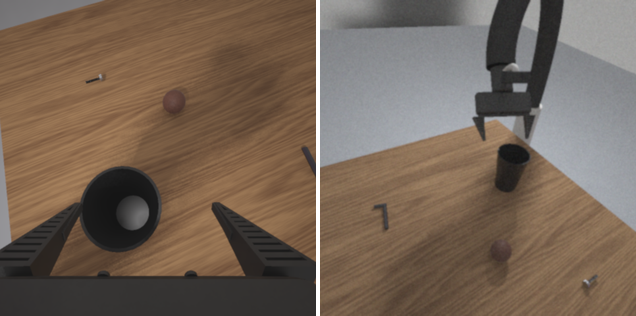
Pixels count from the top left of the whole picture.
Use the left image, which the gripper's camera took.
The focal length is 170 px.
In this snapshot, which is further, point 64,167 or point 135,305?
point 64,167

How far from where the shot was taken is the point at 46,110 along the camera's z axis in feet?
1.062

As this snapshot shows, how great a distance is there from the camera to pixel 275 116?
332 millimetres

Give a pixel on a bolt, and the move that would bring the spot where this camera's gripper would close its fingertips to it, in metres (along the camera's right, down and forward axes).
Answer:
[94,79], offset (-0.129, -0.205, 0.224)

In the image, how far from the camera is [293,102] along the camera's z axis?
1.133ft

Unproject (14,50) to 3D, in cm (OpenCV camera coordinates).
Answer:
(-36.6, -27.1, 39.0)

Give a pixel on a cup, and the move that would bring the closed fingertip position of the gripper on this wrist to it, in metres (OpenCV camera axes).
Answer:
(120, 209), offset (-0.051, 0.044, 0.131)

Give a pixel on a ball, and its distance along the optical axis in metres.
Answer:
[174, 101], 0.292 metres

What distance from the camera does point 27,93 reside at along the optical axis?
1.115ft

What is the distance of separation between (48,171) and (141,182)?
19.3cm

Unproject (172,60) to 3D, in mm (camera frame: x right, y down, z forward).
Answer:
(29, -224, 384)

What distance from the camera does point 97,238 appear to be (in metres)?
0.153

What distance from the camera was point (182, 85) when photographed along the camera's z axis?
357 mm

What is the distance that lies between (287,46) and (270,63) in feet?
0.234

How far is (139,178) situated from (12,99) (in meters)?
0.361

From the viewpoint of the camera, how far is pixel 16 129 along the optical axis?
30.5 cm

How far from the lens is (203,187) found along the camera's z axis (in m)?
0.276

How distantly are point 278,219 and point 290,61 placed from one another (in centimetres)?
34.7
